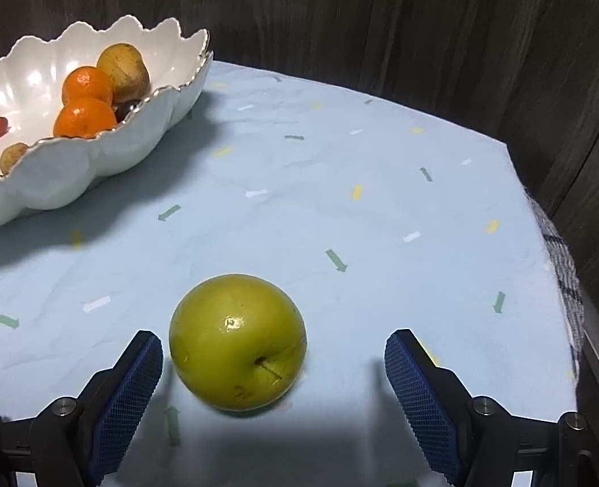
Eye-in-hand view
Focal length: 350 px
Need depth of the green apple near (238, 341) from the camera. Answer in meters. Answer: 0.100 m.
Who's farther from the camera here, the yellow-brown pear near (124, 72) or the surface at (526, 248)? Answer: The yellow-brown pear near (124, 72).
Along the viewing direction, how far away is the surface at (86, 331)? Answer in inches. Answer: 5.3 in.
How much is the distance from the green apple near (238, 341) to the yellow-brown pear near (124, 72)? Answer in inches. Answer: 10.0 in.
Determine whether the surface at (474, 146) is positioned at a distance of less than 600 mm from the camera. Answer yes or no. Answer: Yes.
